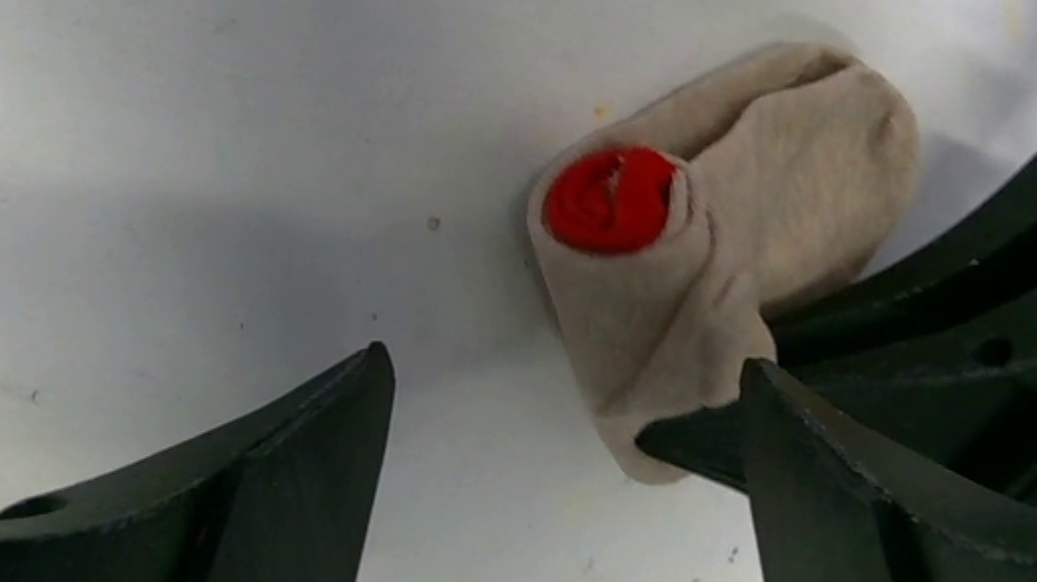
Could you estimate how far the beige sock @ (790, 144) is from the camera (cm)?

Approximately 19.0 cm.

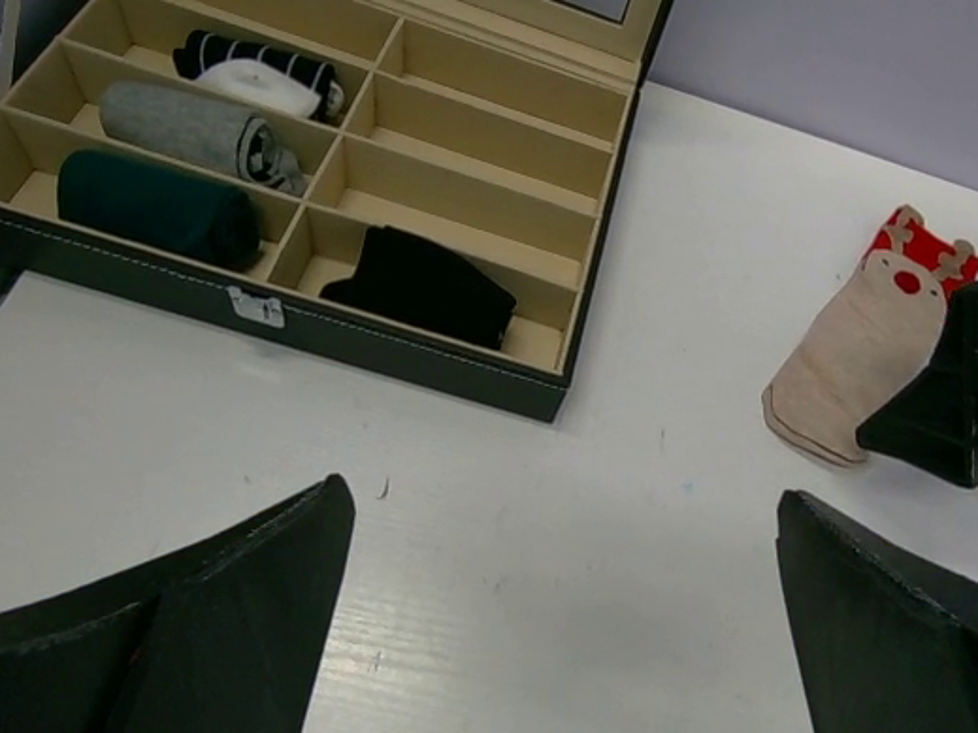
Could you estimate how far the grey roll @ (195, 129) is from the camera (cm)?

Approximately 40.0 cm.

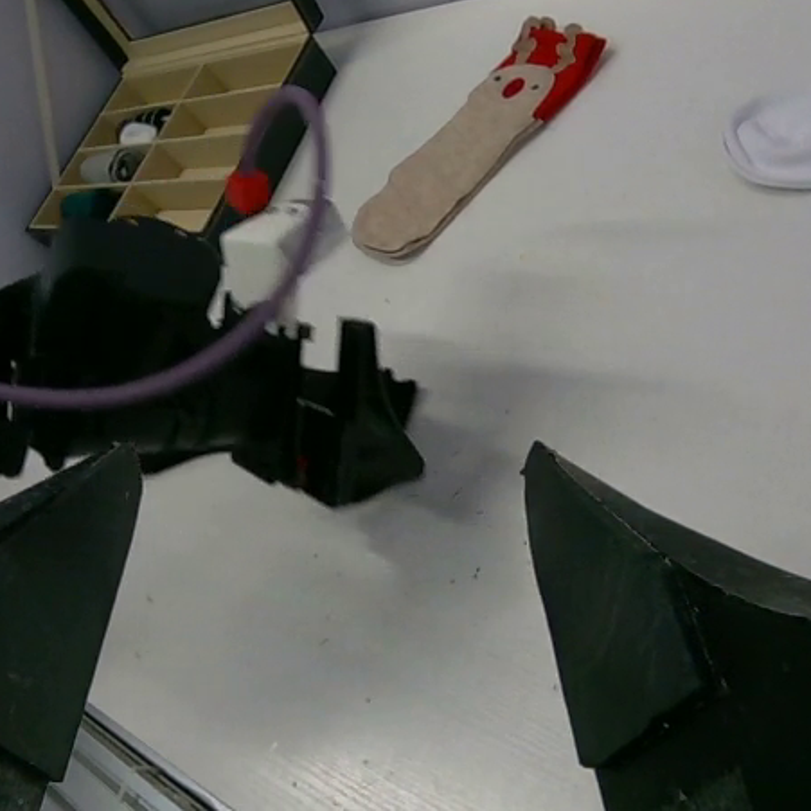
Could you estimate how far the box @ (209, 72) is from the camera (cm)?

Approximately 80.0 cm.

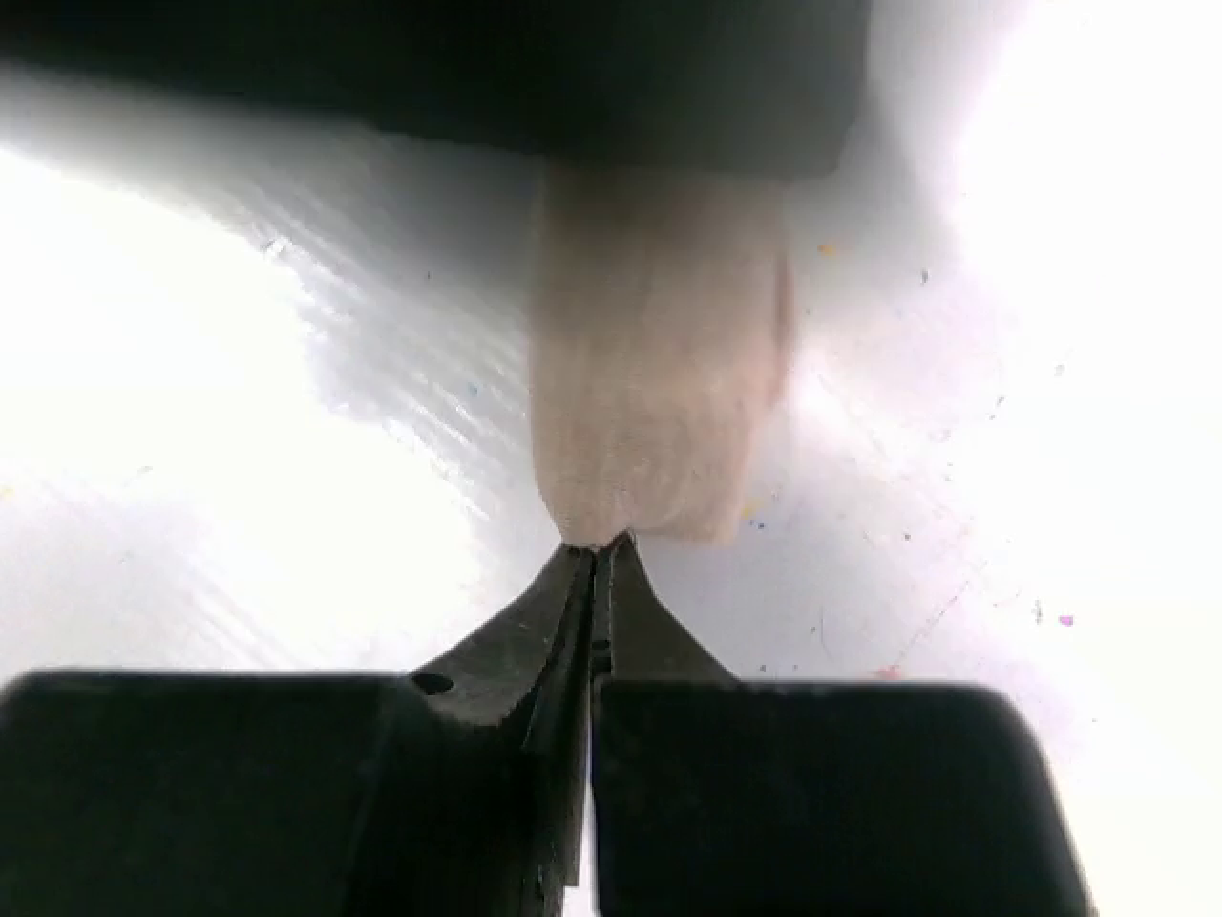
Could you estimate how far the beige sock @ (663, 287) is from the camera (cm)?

Approximately 16.0 cm.

